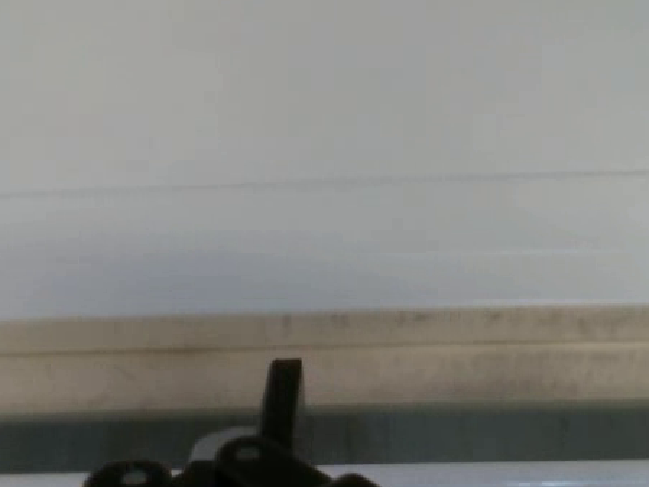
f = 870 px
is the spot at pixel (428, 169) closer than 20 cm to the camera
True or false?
false

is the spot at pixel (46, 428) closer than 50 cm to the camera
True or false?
true

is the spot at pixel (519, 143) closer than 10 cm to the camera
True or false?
false

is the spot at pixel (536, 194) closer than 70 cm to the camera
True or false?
true

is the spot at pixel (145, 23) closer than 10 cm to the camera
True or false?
false

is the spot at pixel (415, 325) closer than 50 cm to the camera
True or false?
true

